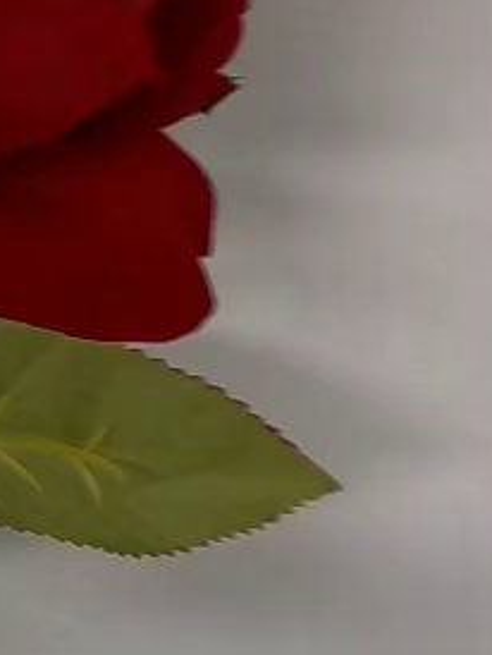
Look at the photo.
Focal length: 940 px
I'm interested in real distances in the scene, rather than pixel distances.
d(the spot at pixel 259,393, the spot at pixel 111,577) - 2.0 inches
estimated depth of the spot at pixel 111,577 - 7.2 inches
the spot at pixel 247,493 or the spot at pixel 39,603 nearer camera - The spot at pixel 247,493
